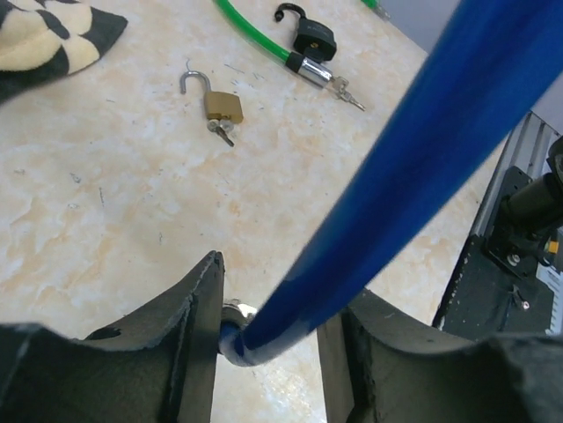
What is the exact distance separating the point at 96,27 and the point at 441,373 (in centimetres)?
43.0

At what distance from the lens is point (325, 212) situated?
38.1 cm

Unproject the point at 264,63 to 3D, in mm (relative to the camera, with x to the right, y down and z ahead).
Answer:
(-22, -181, 466)

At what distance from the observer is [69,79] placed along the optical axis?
0.34m

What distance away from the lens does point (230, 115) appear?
381 millimetres

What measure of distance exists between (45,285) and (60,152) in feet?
0.37

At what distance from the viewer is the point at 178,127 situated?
0.36 m

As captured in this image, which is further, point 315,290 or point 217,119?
point 217,119

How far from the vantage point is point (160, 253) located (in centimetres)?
29.1

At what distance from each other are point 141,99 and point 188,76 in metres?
0.07

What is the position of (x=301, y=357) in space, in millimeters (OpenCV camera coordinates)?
(15, 113, 294)

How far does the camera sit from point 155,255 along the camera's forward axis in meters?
0.29

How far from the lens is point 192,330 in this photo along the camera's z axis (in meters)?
0.09

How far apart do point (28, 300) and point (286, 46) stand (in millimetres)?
420

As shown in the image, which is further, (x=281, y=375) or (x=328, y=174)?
(x=328, y=174)

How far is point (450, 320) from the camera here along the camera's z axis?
1.220 ft

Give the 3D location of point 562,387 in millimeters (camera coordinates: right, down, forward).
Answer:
(26, 16, 35)

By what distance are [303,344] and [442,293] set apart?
0.556 ft

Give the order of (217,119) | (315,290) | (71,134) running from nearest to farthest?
(315,290), (71,134), (217,119)

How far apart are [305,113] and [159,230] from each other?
9.19 inches

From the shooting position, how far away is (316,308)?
0.07 m

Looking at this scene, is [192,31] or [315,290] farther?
[192,31]

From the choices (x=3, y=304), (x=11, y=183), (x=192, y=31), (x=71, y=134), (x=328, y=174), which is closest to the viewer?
(x=3, y=304)
